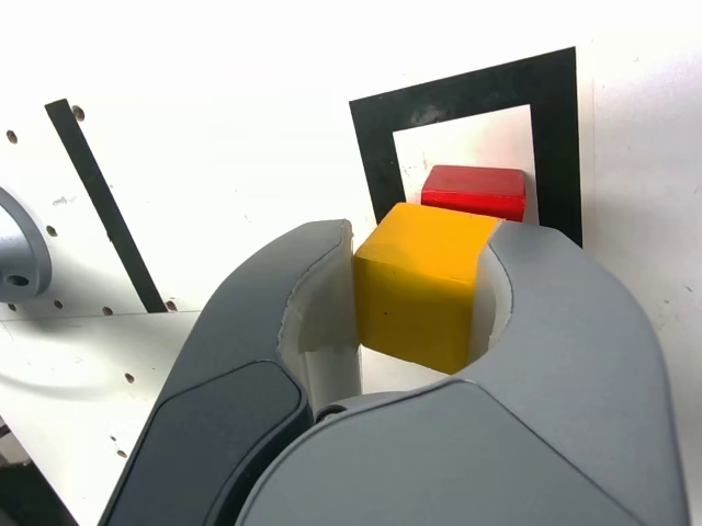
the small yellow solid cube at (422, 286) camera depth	11.5 centimeters
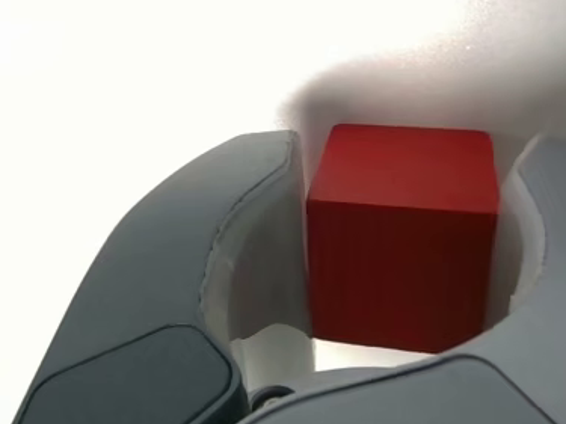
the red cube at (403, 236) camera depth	11.4 centimeters
